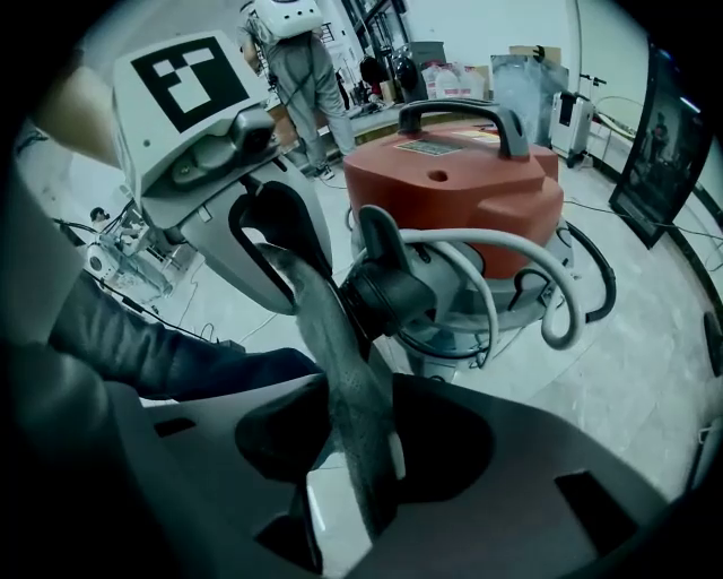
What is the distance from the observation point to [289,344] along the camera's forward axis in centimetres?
61.4

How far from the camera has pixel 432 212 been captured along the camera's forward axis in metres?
0.100

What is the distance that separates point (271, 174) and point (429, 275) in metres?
0.137

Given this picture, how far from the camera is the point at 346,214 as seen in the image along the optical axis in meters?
0.947

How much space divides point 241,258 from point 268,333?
27.66 inches

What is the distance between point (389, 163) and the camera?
0.118 metres

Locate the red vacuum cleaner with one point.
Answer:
(463, 170)

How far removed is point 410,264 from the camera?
111 millimetres

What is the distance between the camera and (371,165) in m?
0.124

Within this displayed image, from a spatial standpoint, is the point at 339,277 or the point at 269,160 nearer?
the point at 269,160

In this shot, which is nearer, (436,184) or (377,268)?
(436,184)

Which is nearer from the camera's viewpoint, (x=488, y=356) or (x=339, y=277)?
(x=488, y=356)

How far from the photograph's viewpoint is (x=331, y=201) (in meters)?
1.084

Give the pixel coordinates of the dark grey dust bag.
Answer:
(329, 338)

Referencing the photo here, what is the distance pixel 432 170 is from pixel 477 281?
0.083 meters

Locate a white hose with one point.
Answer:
(571, 288)

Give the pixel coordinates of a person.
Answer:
(299,57)

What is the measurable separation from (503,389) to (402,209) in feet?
1.753

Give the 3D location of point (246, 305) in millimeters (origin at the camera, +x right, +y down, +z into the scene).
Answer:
(-631, 79, 806)

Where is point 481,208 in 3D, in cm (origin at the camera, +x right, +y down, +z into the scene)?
(7.5, -5.3, 9.0)

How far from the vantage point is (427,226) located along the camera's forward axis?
0.109 m
